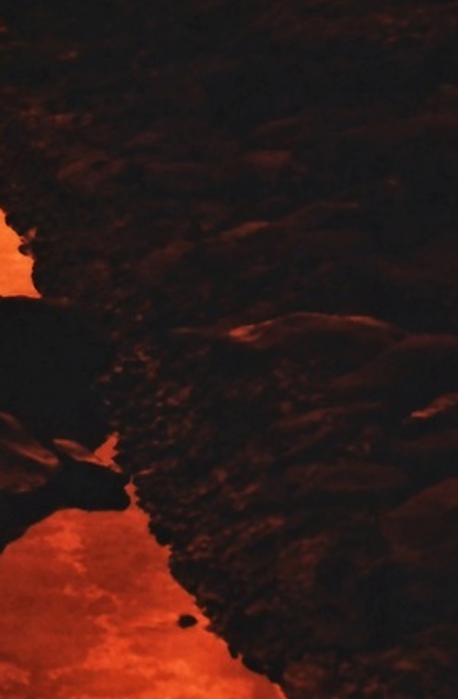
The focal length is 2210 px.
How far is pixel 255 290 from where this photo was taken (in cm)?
1521

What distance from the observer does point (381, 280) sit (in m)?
14.7

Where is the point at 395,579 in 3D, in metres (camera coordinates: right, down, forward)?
(0.82, 1.13, 11.00)

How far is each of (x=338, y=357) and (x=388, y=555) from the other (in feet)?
7.84

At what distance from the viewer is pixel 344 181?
16835 mm

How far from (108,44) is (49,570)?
1336cm

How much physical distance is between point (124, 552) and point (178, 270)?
4345 millimetres

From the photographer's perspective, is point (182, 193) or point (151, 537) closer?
point (151, 537)

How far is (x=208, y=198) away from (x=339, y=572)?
7.01m

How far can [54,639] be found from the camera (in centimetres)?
1103

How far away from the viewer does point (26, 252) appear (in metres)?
17.9

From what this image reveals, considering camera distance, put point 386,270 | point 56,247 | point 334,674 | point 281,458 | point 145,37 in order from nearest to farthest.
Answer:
point 334,674
point 281,458
point 386,270
point 56,247
point 145,37

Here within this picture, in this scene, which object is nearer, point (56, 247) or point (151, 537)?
point (151, 537)

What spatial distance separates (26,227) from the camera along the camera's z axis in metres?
18.6

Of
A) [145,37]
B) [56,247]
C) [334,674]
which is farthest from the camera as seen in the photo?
[145,37]

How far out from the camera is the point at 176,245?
54.1 ft

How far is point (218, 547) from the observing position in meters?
11.9

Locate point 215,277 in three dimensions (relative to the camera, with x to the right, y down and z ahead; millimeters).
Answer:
(-95, -512, 15667)

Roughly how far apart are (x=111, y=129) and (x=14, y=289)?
432 cm

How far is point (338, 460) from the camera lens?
12.3m

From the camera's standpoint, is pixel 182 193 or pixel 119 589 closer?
pixel 119 589

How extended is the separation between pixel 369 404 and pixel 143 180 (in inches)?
246

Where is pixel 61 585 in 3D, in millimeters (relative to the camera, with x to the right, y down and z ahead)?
(-880, 1239, 11616)
